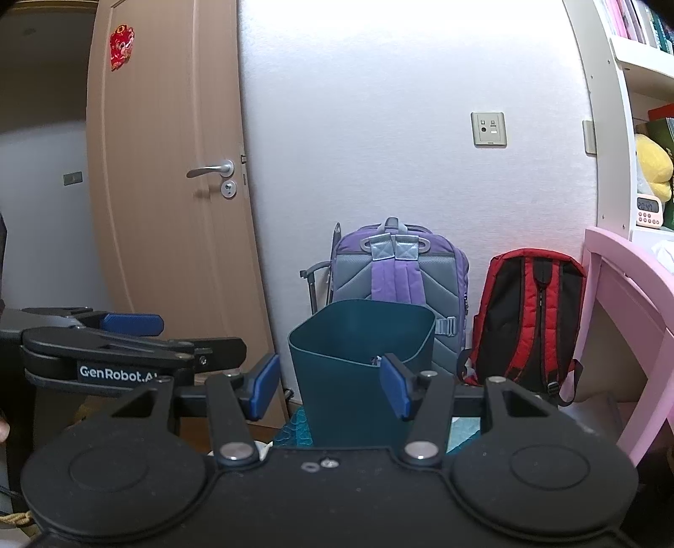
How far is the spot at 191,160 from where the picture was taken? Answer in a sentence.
The distance between the lens and the spot at 191,160 is 88cm.

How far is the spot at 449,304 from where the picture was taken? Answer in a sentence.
The distance between the lens and the spot at 449,304 is 64cm.

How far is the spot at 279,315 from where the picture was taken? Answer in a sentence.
The distance between the lens and the spot at 279,315 is 111cm.

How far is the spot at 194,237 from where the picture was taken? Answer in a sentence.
The distance between the lens and the spot at 194,237 is 97cm.

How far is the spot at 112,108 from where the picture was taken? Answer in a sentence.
The distance between the lens and the spot at 112,108 is 86cm.

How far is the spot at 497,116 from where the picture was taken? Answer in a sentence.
The distance between the lens and the spot at 497,116 is 60cm.

